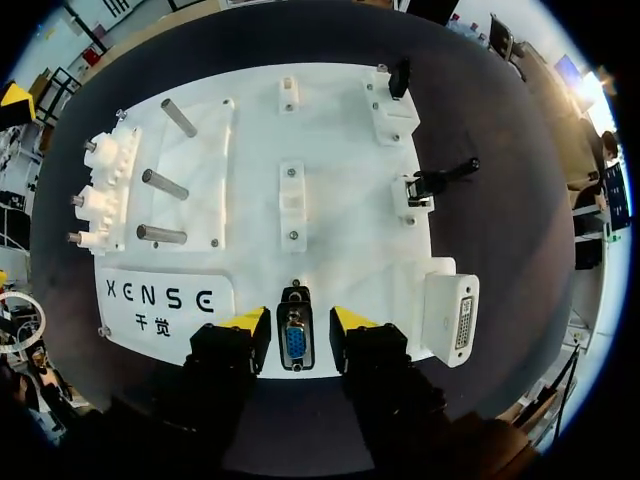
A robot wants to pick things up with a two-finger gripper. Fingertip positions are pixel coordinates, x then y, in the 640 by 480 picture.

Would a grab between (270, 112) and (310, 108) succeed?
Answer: No

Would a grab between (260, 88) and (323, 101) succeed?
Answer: Yes

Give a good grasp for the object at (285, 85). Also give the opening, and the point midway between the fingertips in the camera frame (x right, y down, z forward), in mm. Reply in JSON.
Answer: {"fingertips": [[267, 96], [312, 95]], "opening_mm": 35, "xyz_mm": [-14, -107, 139]}

